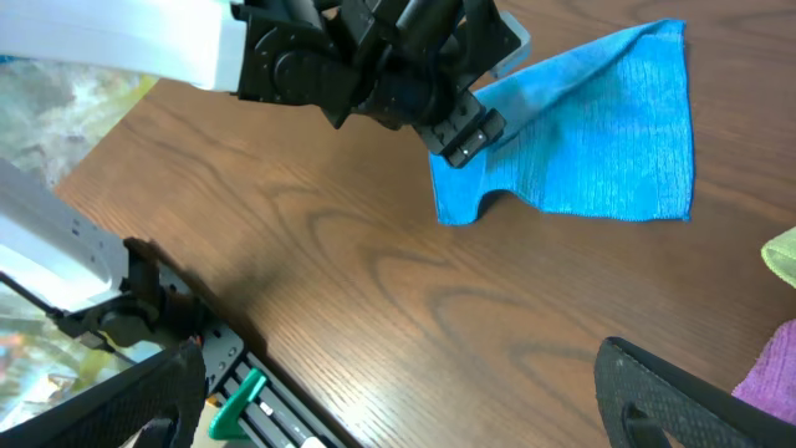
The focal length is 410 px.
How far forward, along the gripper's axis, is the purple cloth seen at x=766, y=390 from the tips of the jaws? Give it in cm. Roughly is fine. approximately 15 cm
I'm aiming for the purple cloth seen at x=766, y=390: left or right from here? right
